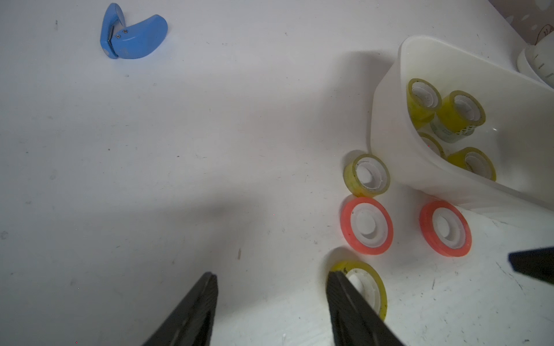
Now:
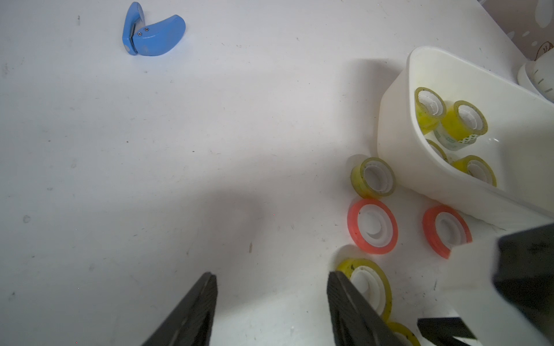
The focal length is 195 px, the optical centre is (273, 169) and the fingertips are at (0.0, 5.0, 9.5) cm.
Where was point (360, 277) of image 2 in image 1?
[354, 280]
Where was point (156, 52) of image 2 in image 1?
[137, 54]
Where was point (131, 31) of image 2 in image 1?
[109, 34]
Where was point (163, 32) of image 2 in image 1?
[143, 33]
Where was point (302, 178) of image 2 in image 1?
[293, 179]
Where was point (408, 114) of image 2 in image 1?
[401, 108]
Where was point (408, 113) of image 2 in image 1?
[400, 107]
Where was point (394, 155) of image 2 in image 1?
[387, 152]
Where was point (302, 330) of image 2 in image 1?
[294, 338]
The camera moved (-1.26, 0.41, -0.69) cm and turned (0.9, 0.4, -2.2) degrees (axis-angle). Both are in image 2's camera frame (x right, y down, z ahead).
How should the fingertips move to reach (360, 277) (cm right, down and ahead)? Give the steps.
In image 1: (354, 280)
Lens distortion: small
Without the rotation = (354, 280) rotated by (-0.9, -0.4, 2.2) degrees = (349, 287)
Parallax in x = 349 - 360 = -11 px
Pixels from centre = 349 - 273 = 76 px
Depth = (focal length * move right - pixels from centre * move ahead) / parallax = (195 * (-1.26) - 76 * (-0.69)) / (-11) = (-245.7 - (-52.44)) / (-11) = -193.26 / (-11) = 17.6 cm
Right of the camera: about 7.9 cm
Down from the camera: about 9.2 cm
Offset = (right, down, depth) - fingertips = (7.9, 9.2, 17.6) - (0.0, 5.0, 9.5) = (7.9, 4.2, 8.1) cm
Between the fingers? no
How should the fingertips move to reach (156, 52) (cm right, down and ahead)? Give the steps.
In image 1: (137, 54)
Lens distortion: small
Without the rotation = (137, 54) rotated by (-0.9, -0.4, 2.2) degrees = (141, 52)
Parallax in x = 141 - 156 = -15 px
Pixels from centre = 141 - 273 = -132 px
Depth = (focal length * move right - pixels from centre * move ahead) / parallax = (195 * (-1.26) - (-132) * (-0.69)) / (-15) = (-245.7 - 91.08) / (-15) = -336.78 / (-15) = 22.5 cm
Right of the camera: about -13.6 cm
Down from the camera: about -12.7 cm
Offset = (right, down, depth) - fingertips = (-13.6, -12.7, 22.5) - (0.0, 5.0, 9.5) = (-13.6, -17.7, 13.0) cm
Between the fingers? no
